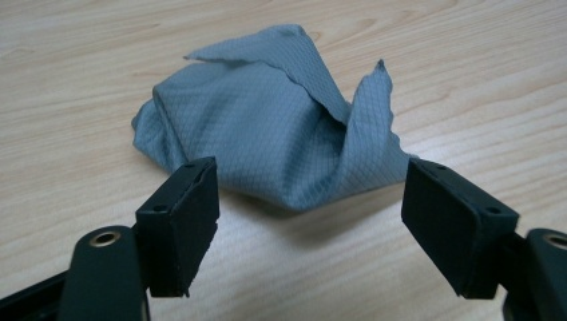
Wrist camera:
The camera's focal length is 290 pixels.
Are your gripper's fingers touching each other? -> No, there is a wide gap between them.
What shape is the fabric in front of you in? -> It is a crumpled, irregular heap with a couple of raised, pointed folds.
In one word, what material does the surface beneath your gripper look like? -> Wood
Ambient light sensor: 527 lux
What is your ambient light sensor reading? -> My ambient light sensor reads 527 lux.
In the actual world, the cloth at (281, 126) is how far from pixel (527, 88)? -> ~7.0 in
